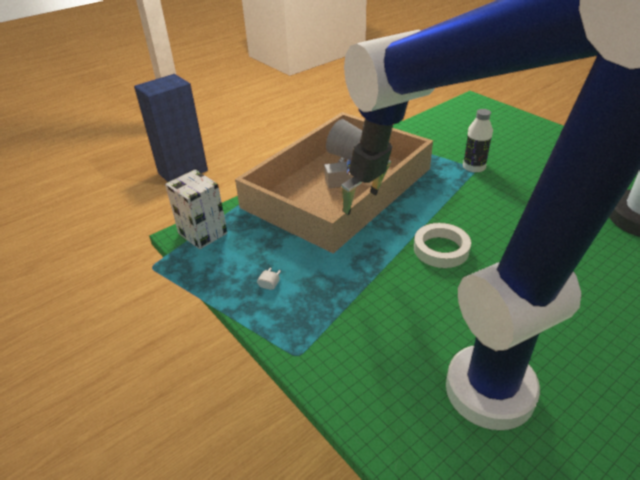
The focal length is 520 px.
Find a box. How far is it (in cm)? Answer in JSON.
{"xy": [197, 208], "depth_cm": 99.0}
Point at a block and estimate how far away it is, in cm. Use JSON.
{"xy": [336, 174], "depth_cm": 116.6}
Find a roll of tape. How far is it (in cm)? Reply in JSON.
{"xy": [438, 256], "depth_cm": 96.6}
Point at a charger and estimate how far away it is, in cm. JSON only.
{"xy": [268, 279], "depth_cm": 93.7}
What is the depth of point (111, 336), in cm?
166.7
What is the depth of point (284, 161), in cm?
119.4
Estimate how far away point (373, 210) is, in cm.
108.6
